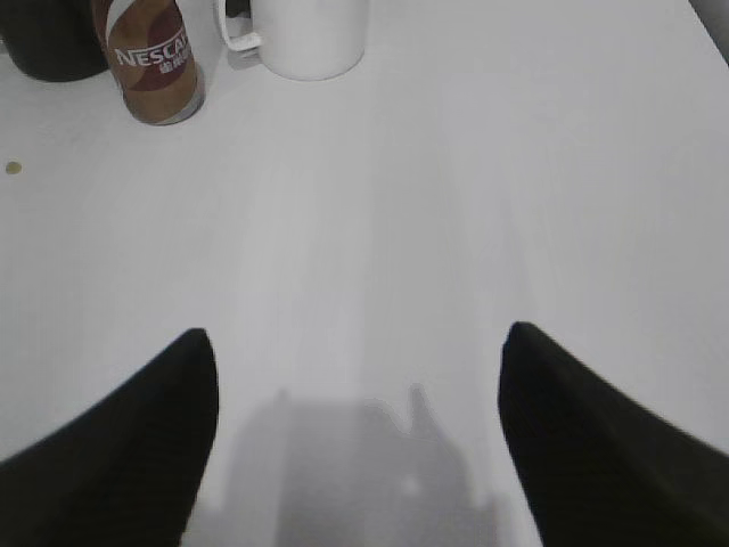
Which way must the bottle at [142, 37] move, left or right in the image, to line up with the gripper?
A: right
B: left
A

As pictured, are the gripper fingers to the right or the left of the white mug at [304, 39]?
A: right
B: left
A

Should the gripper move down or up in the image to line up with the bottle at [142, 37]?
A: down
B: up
B

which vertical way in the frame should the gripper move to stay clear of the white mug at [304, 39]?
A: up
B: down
B

